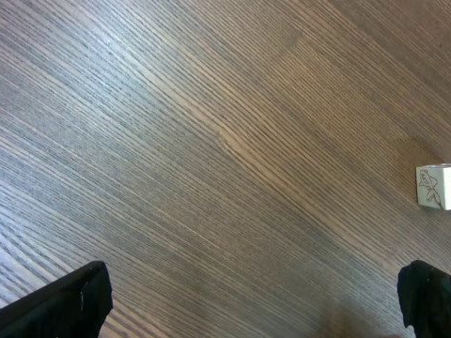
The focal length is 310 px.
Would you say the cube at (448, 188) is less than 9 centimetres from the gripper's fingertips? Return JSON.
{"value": false}

